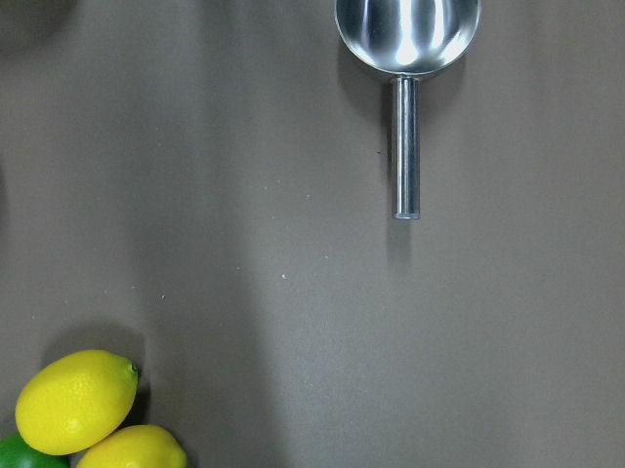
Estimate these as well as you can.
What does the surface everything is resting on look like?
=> It is a plain, smooth, grey-brown surface with a few small specks.
Check: the spot at (137, 61) nearer than 0.17 m to camera? (yes/no)
=> No.
Give me the range from the camera to the spot at (548, 166). Report lengths in meters. Roughly is fine. Digits only.
=> 0.35
Tell me which of the spot at (373, 380) and the metal scoop @ (407, 29) sits nearer to the lens.
=> metal scoop @ (407, 29)
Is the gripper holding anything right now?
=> No, nothing visible
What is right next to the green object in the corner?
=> Two yellow lemons
From the camera's point of view, is the spot at (590, 405) more than 0.18 m away? (yes/no)
=> Yes.
